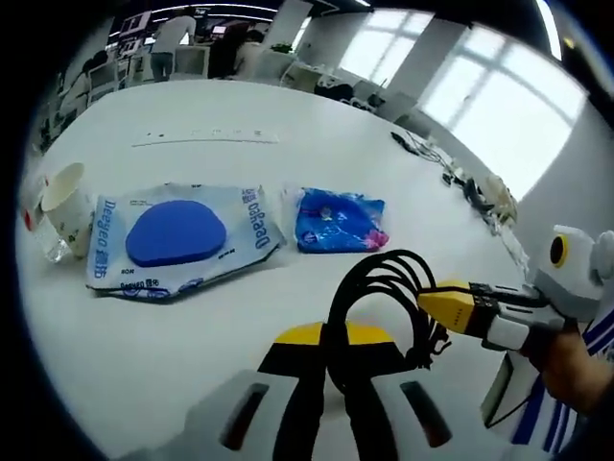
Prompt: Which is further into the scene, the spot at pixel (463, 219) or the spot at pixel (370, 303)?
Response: Of the spot at pixel (463, 219) and the spot at pixel (370, 303), the one sitting further away is the spot at pixel (463, 219).

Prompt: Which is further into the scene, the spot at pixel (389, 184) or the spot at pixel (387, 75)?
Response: Of the spot at pixel (389, 184) and the spot at pixel (387, 75), the one sitting further away is the spot at pixel (387, 75).

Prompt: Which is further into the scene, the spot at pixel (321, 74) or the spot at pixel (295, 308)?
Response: Of the spot at pixel (321, 74) and the spot at pixel (295, 308), the one sitting further away is the spot at pixel (321, 74).

